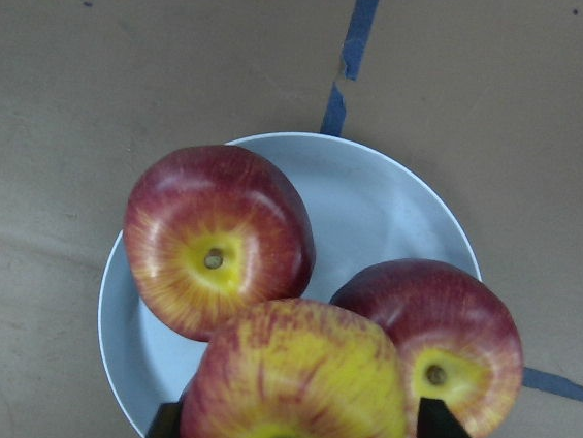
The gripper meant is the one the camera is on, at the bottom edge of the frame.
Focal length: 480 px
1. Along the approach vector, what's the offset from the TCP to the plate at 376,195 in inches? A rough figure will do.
3 inches
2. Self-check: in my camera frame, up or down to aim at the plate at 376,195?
up
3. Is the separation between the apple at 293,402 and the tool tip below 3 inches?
yep
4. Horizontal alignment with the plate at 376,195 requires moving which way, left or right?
right
